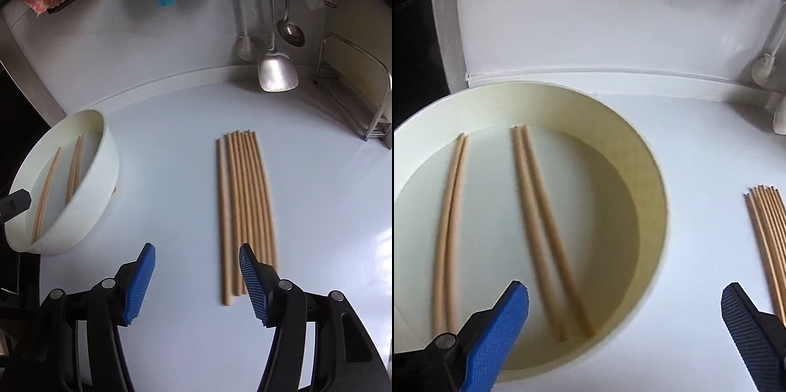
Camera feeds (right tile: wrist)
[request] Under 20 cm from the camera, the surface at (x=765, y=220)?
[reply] nope
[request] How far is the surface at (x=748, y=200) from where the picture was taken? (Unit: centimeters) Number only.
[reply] 32.1
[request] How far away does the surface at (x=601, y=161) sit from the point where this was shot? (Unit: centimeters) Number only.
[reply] 30.1
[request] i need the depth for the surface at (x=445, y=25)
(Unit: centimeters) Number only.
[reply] 24.6
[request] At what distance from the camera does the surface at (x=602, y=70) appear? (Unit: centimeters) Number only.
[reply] 38.7
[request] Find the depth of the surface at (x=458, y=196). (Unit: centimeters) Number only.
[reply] 26.0
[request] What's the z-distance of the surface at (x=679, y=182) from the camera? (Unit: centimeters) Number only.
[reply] 32.8
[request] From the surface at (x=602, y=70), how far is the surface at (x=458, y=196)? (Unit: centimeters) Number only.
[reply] 26.8
